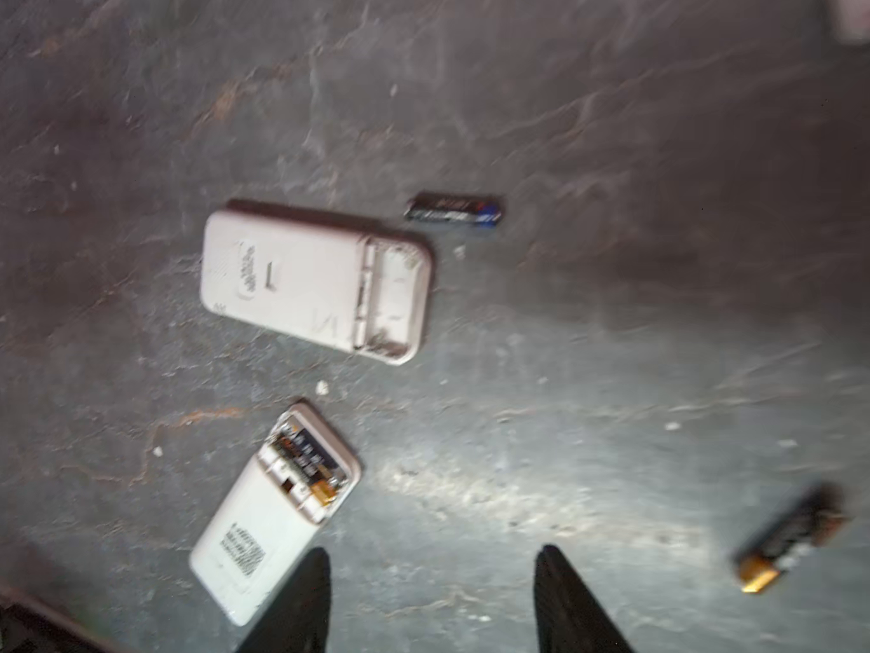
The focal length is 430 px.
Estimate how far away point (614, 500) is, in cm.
18.5
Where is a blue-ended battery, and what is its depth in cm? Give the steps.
Location: (432, 206)
Endpoints: (408, 206), (502, 212)
Size in pixels = √((502 − 408)² + (212 − 206)²) = 94 px
True size ≈ 4.4 cm
Distance = focal length × true size / size in pixels = 430 × 4.4 / 94 = 20.1 cm
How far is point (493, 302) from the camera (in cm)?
19.6
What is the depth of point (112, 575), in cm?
31.8
